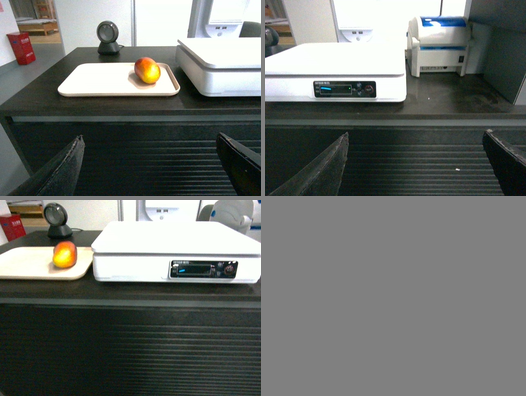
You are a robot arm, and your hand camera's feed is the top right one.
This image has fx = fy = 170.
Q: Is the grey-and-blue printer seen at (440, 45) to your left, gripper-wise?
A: no
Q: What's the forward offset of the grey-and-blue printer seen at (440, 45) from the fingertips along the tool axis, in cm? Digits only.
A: 42
